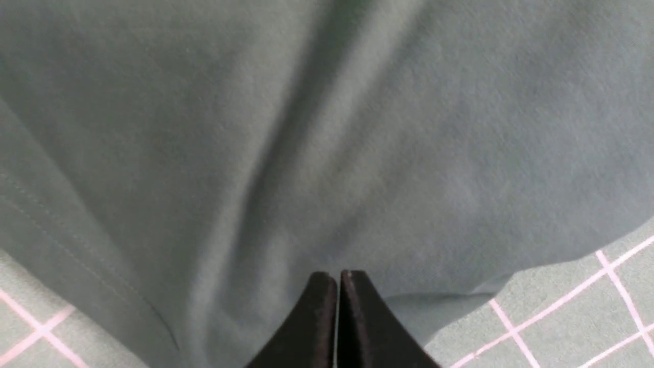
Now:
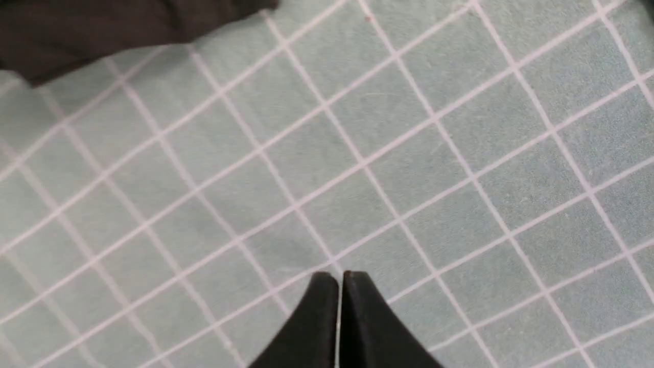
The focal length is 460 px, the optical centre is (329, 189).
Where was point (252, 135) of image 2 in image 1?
out of view
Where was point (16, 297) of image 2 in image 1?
out of view
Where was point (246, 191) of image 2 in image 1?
out of view
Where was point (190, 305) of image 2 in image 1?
out of view
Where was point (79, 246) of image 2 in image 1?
out of view
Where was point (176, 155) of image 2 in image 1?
out of view
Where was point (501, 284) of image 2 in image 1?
out of view
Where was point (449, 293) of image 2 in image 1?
out of view
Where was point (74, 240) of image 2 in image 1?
out of view
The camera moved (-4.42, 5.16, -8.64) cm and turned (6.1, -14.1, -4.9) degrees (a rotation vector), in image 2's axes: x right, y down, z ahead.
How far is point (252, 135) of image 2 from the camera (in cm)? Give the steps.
Match in image 1: out of view, so can't triangulate
Depth ≈ 26.9 cm
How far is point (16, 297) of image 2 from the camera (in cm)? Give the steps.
Match in image 1: out of view, so can't triangulate
Depth ≈ 32.2 cm
